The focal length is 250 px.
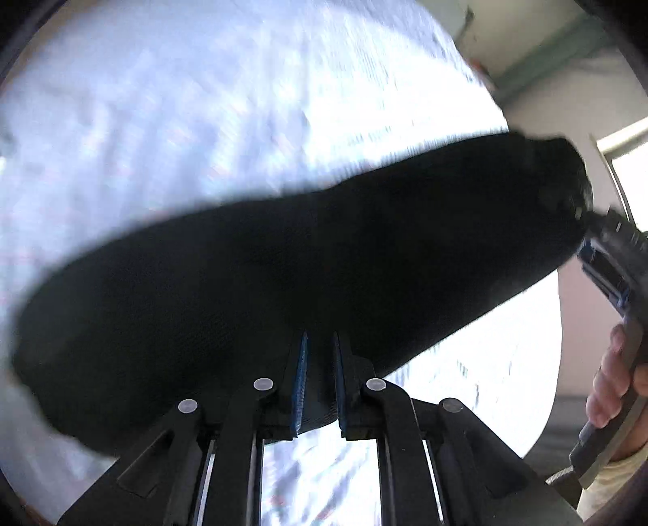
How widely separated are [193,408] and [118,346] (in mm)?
131

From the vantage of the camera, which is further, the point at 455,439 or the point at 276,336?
the point at 276,336

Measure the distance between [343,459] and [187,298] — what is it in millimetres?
197

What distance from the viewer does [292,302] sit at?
0.581 feet

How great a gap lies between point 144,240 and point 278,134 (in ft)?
0.508

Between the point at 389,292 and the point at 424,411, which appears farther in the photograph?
the point at 389,292

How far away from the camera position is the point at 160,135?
0.549 feet

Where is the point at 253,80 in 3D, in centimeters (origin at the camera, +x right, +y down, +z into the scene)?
(-7.5, -21.7, 21.0)

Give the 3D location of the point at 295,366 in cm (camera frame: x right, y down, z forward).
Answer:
(-1.0, 3.5, 9.0)

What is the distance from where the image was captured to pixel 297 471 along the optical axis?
6.78 inches

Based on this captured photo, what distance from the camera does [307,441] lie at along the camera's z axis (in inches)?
7.16

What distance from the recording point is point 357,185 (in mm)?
212

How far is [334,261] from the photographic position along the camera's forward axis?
0.189m

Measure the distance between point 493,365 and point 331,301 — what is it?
0.978 feet

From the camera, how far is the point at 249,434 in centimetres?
5.5

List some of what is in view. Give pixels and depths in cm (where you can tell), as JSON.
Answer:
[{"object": "black pants", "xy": [284, 291], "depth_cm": 18.0}, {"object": "window", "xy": [624, 170]}]

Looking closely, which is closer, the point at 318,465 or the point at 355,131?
the point at 318,465

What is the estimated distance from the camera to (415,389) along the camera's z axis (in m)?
0.232
